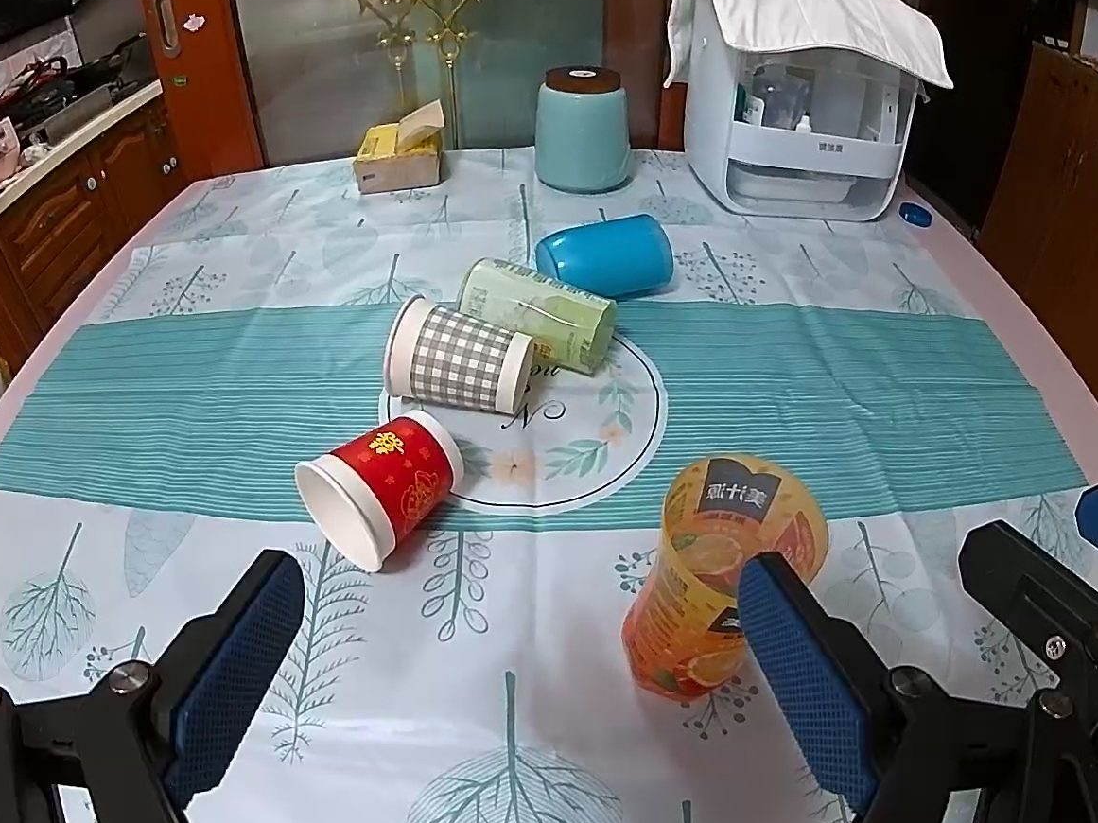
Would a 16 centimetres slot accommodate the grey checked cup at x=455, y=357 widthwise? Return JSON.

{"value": true}

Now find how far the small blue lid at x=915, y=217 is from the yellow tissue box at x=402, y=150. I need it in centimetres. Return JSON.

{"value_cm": 68.3}

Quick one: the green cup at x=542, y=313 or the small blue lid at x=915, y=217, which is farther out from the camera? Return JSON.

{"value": "small blue lid"}

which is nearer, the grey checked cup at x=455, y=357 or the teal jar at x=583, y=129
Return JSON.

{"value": "grey checked cup"}

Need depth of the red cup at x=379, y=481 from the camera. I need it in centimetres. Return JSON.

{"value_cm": 29.4}

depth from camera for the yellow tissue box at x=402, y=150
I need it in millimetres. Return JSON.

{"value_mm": 651}

